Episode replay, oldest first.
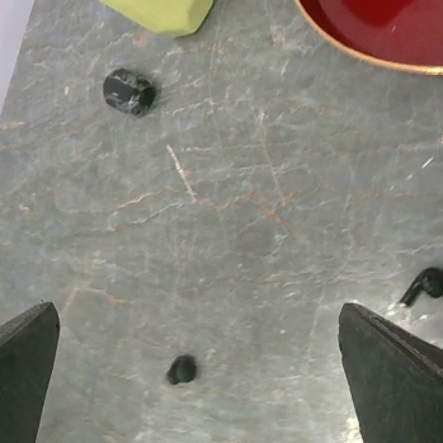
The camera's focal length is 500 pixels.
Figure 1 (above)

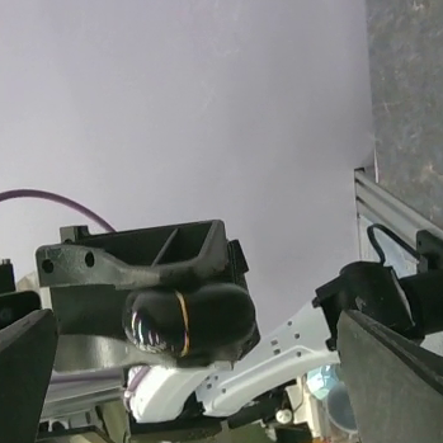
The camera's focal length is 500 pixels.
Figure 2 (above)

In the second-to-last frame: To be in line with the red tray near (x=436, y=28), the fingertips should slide 151 mm to the right.
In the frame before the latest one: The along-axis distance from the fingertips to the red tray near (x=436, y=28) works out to 225 mm.
